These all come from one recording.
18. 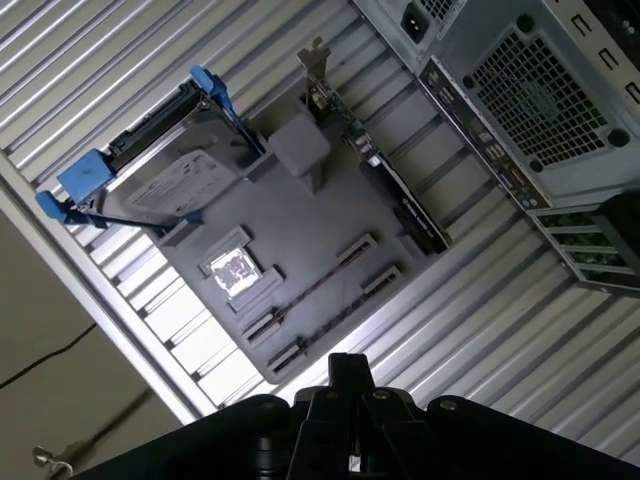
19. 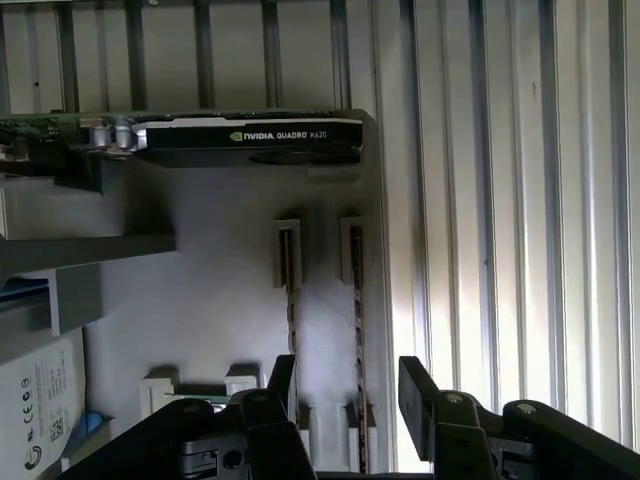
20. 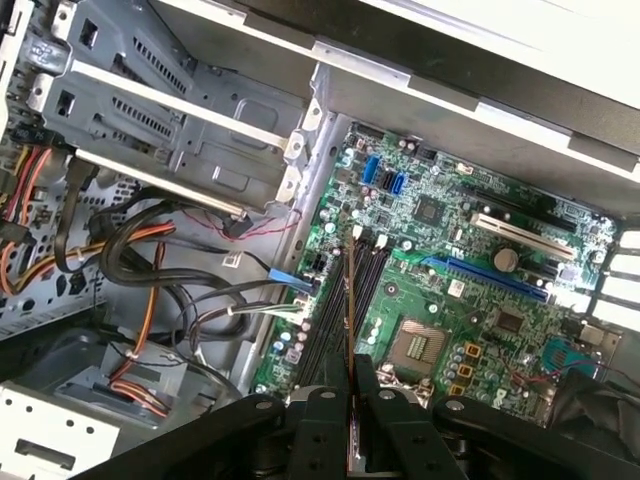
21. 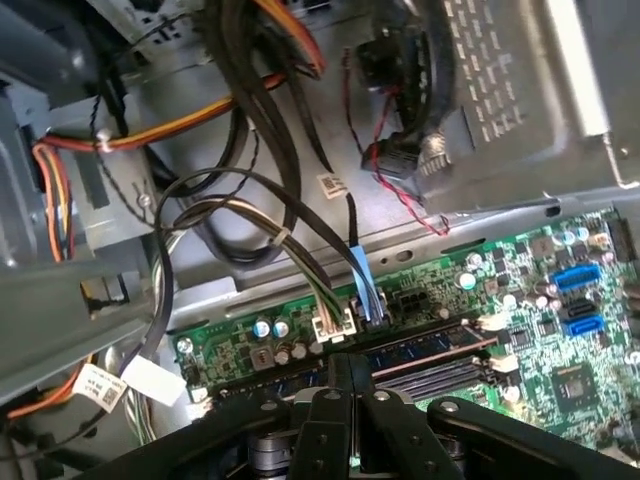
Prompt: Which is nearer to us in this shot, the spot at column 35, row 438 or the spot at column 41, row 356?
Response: That would be the spot at column 41, row 356.

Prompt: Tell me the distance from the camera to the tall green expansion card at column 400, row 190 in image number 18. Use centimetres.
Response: Estimated at 29.0 cm.

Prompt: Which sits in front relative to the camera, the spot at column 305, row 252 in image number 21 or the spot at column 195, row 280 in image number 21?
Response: I'd say the spot at column 305, row 252 in image number 21.

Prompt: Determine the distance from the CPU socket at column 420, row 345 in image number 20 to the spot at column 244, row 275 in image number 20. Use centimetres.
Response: Around 15.9 cm.

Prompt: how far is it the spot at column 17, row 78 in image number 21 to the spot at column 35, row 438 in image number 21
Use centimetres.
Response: Around 19.0 cm, point to point.

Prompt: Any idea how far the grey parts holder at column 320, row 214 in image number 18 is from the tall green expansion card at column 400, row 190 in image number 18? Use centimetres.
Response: Looks like 9.4 cm.

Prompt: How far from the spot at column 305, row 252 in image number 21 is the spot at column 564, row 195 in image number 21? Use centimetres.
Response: That's roughly 8.7 cm.

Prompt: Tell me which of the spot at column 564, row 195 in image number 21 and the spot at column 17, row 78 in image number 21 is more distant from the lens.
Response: That's the spot at column 17, row 78 in image number 21.

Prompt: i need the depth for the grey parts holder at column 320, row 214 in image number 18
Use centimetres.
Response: 36.2 cm, roughly.

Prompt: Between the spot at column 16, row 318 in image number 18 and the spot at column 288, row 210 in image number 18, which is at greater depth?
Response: The spot at column 16, row 318 in image number 18 is farther.

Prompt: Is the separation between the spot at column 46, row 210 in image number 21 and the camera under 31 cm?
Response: yes

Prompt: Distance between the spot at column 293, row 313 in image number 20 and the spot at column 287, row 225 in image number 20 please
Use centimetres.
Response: Close to 7.7 cm.

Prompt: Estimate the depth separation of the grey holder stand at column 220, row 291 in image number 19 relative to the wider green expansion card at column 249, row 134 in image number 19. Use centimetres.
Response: by 7.6 cm

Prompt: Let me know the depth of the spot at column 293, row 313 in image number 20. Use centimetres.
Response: Approximately 30.1 cm.

